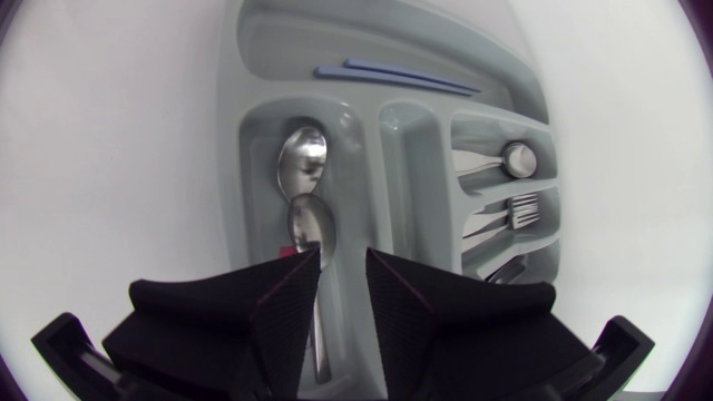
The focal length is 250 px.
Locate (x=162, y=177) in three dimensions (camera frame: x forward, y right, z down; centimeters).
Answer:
(10.6, -9.6, -0.5)

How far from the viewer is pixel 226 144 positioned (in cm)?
9.5

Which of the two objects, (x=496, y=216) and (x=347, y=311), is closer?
(x=347, y=311)

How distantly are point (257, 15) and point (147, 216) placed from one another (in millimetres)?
135

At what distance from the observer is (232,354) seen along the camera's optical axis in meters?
0.036

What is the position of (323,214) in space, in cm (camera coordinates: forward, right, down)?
(13.6, -1.2, 1.4)

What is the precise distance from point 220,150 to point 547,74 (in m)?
0.660

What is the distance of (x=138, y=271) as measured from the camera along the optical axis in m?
0.095

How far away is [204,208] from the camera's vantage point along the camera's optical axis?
11.7 centimetres

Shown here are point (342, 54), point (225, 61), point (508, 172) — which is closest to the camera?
point (225, 61)

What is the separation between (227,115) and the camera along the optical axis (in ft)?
0.312

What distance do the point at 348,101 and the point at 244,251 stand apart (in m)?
0.081

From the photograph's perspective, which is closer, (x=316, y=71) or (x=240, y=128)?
(x=240, y=128)

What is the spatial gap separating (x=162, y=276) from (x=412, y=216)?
15.5 centimetres

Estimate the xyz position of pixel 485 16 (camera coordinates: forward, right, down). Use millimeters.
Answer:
(307, 234, -290)

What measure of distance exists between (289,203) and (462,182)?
0.494 feet

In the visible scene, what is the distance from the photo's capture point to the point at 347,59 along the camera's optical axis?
0.158m

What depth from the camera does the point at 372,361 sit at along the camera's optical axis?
12.6cm

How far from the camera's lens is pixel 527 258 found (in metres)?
0.272

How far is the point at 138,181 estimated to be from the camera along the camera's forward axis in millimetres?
100

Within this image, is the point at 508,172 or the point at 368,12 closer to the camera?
the point at 368,12

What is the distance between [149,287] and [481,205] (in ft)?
0.565

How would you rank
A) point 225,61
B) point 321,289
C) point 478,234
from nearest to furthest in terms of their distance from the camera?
1. point 225,61
2. point 321,289
3. point 478,234
